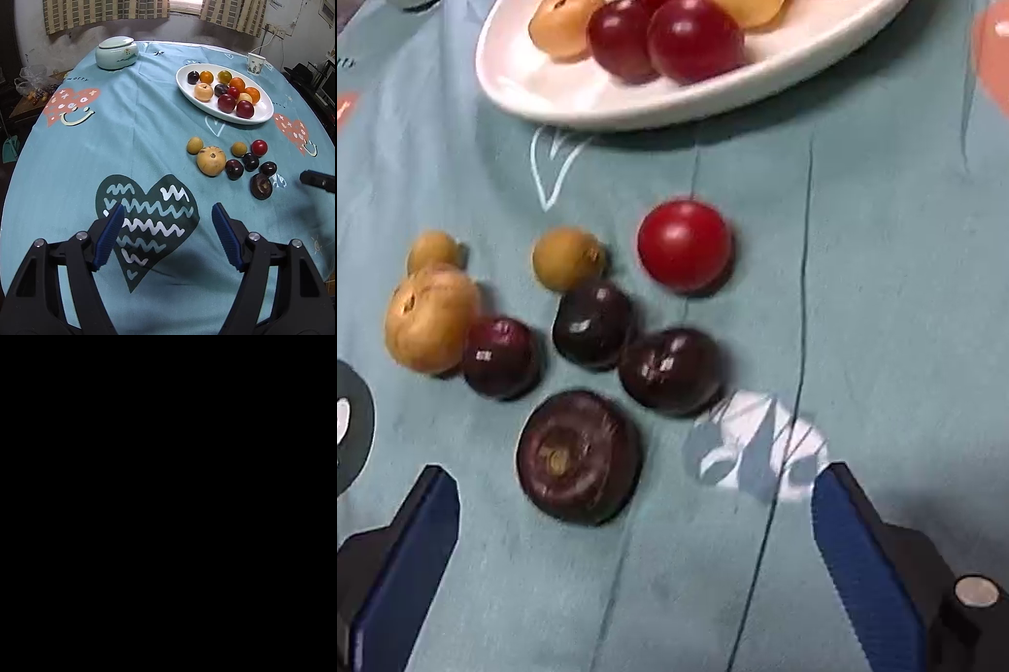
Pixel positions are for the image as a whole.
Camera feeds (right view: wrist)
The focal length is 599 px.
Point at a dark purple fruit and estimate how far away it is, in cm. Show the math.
Pixel: (581, 455)
Edge pixels: (556, 520), (603, 395)
Size in the image = sqrt((603 - 556)^2 + (520 - 395)^2) = 134 px
True size ≈ 4.1 cm
Depth = focal length * true size / size in the image = 599 * 4.1 / 134 = 18.3 cm
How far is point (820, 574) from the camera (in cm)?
14.6
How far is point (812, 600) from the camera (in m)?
0.144
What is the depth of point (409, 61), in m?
0.409
